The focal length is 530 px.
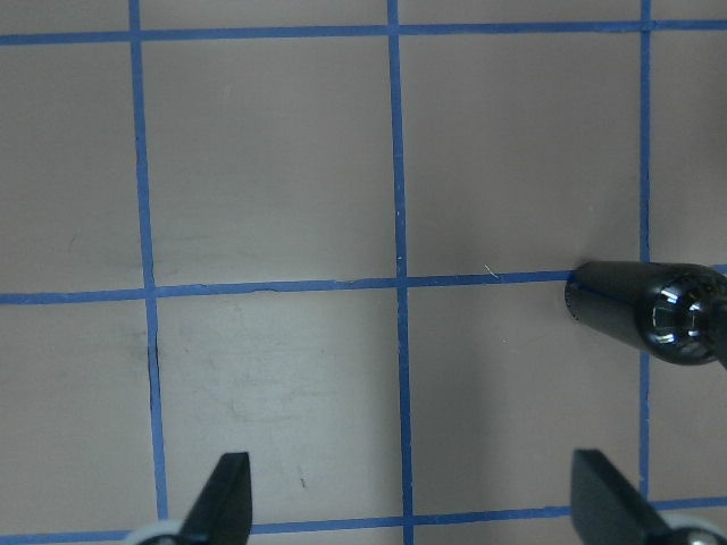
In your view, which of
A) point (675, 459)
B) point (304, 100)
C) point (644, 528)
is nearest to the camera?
point (644, 528)

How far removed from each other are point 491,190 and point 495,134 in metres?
0.05

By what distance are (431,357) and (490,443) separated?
0.11 metres

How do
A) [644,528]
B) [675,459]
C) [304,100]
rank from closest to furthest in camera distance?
1. [644,528]
2. [304,100]
3. [675,459]

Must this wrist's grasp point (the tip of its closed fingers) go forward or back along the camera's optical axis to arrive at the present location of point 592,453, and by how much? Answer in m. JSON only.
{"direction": "back", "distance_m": 0.021}

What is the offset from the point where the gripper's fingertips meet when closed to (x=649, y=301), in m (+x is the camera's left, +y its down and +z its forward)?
(-0.190, -0.037, 0.216)

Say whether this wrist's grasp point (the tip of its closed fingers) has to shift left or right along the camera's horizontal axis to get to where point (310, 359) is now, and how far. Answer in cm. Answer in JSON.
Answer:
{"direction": "left", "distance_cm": 6.8}

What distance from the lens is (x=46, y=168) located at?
1.614 feet

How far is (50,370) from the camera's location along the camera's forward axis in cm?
50.3

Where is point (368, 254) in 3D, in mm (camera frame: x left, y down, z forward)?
(0, -16, 509)

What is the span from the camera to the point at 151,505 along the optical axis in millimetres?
515

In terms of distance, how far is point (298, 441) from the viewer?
51.8cm

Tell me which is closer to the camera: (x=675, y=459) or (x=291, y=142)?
(x=291, y=142)

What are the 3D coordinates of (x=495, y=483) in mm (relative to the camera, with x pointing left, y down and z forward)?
(-128, 213, 528)

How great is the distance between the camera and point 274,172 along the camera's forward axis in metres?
0.50

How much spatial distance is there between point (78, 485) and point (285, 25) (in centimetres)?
48.6

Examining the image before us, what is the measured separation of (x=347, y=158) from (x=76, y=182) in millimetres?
256

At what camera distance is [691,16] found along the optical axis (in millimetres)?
508

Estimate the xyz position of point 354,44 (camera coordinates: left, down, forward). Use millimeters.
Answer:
(13, -215, 497)

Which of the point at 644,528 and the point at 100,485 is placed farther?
the point at 100,485

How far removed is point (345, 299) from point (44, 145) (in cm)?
31.7

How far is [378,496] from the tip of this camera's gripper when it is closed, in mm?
400

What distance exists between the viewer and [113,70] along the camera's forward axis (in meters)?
0.49

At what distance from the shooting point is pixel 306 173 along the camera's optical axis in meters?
0.50

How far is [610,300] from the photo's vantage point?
0.43 metres

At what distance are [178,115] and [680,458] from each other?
0.60 meters

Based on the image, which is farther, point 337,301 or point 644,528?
point 337,301
